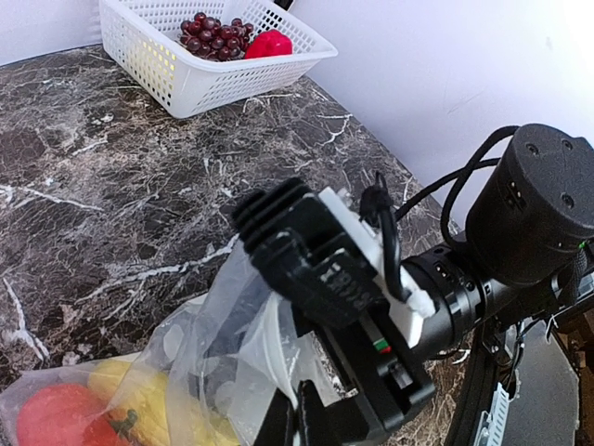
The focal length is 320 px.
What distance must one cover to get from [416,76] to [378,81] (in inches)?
3.36

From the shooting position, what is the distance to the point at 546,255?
10.1 centimetres

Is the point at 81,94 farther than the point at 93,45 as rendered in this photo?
No

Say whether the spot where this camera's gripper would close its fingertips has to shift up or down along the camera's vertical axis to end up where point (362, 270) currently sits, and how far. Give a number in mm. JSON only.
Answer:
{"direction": "up", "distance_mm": 41}

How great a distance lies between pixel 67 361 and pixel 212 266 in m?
0.147

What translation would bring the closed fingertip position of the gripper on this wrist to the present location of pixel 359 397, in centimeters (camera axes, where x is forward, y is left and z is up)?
(2.0, -2.6, -1.5)

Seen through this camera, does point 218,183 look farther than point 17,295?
Yes

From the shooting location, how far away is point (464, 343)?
386 millimetres

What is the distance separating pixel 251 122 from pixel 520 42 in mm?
527

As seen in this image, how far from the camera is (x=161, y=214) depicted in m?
0.276

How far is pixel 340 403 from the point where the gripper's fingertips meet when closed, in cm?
3.4

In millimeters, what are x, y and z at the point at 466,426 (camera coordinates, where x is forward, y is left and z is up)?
(301, -222, -252)

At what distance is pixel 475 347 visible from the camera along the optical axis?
1.296 feet

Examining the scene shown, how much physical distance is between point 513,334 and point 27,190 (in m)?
0.727

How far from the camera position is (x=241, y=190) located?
0.341 meters

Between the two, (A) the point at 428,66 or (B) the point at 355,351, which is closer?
(B) the point at 355,351

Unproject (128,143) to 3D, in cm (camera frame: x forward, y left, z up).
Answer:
(30.0, 16.9, 8.5)

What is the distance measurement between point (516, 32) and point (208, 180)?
609mm

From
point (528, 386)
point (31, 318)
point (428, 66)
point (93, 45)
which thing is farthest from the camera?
point (428, 66)

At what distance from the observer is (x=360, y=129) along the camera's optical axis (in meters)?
0.590

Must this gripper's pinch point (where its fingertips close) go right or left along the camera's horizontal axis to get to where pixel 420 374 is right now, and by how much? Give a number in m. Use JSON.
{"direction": "right", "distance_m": 0.052}

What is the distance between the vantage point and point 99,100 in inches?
12.23

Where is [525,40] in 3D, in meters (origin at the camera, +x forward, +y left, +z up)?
(0.411, -0.444, 0.345)

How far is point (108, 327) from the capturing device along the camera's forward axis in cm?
19.9

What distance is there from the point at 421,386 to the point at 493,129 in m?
0.601

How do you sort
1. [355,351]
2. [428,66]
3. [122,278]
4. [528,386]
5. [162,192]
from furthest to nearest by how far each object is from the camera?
[428,66] > [528,386] > [162,192] > [122,278] > [355,351]

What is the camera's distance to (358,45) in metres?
0.612
